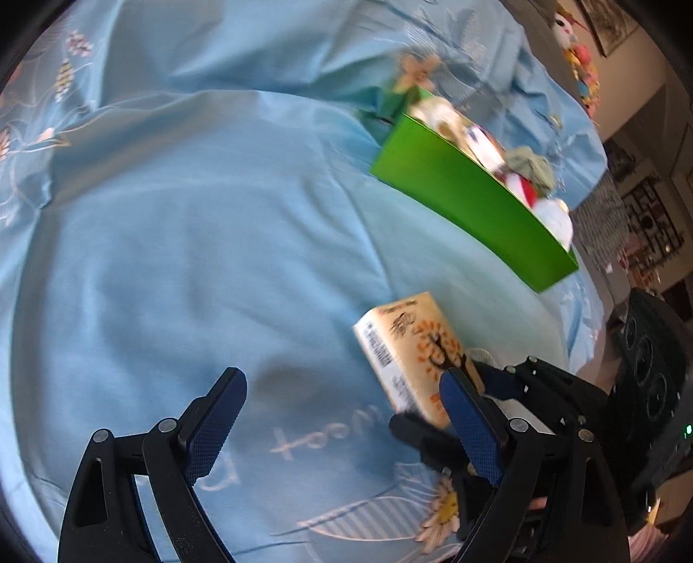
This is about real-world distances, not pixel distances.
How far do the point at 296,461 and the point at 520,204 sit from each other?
272 millimetres

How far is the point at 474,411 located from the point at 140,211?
0.212 m

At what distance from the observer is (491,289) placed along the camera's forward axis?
23.5 cm

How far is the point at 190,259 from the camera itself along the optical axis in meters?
0.137

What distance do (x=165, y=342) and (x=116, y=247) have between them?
0.073 m

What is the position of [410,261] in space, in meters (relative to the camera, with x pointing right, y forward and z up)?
(0.052, 0.203, 0.027)

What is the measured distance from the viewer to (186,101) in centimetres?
16.6

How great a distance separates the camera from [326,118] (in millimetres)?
245

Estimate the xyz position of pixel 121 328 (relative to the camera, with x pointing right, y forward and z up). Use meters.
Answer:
(-0.117, 0.104, -0.017)

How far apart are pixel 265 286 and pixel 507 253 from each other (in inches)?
10.08

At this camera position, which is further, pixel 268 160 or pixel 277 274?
pixel 268 160

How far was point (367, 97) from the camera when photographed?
282 millimetres

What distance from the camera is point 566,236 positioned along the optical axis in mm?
228

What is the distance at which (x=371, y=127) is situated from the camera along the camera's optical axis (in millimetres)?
301

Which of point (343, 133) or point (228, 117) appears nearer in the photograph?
point (228, 117)

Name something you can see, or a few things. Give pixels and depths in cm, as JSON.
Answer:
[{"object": "light blue floral sheet", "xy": [195, 243], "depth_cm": 14.3}]

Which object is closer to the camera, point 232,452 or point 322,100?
point 232,452

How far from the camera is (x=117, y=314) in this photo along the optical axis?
0.345 ft
